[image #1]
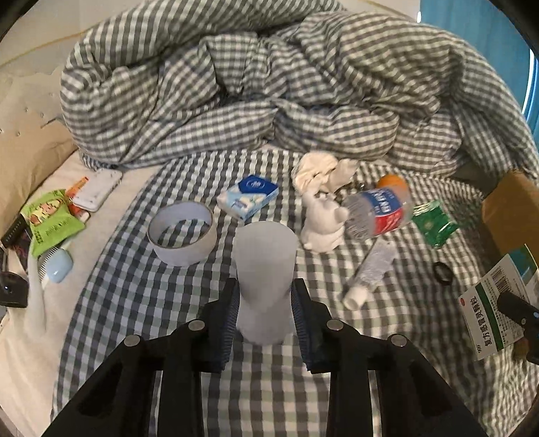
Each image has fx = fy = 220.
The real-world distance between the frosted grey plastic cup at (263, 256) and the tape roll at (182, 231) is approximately eight inches.
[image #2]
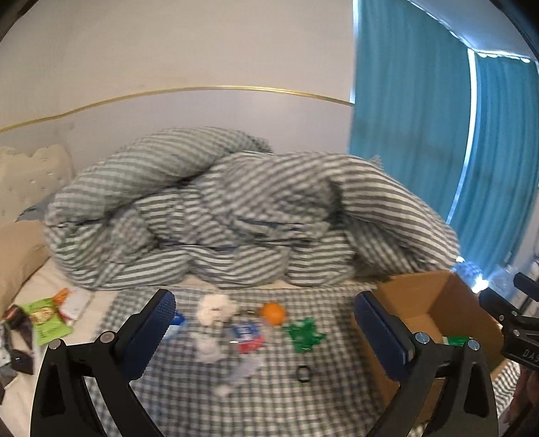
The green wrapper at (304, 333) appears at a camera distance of sixteen inches.
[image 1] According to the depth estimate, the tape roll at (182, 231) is ten inches from the camera.
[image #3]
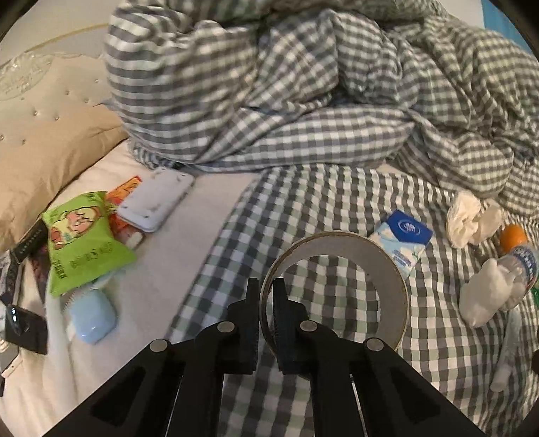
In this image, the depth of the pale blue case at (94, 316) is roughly five inches.
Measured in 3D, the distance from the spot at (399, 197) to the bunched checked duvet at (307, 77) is eight inches.
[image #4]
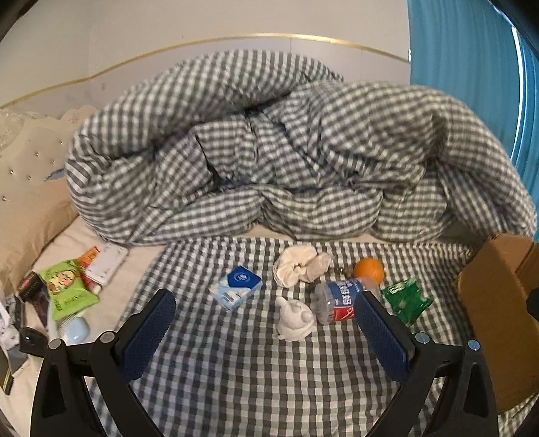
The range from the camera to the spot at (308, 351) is ten inches.
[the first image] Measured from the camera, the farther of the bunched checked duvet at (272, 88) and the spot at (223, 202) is the bunched checked duvet at (272, 88).
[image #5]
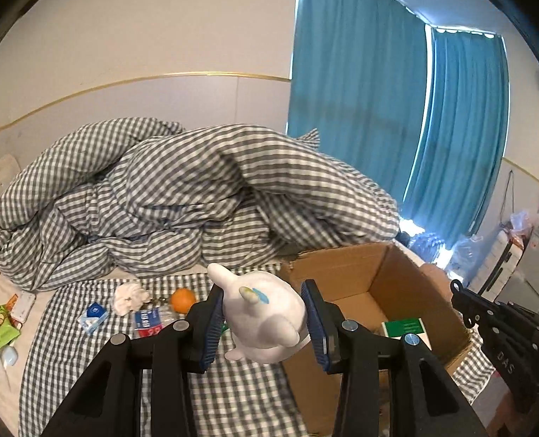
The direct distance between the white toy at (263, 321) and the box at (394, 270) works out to sixteen inches.
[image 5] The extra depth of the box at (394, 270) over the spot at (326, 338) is thirteen inches.
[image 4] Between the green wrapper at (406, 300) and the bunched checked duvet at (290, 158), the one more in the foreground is the green wrapper.
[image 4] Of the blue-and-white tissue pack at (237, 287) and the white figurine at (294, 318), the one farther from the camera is the blue-and-white tissue pack.
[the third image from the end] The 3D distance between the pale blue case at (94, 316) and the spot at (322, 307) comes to eight inches.
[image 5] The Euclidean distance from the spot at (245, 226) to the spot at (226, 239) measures two inches.
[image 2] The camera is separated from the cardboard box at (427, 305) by seventeen inches.
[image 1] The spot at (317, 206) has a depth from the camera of nine inches.
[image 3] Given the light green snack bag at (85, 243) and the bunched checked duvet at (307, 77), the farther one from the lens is the bunched checked duvet.
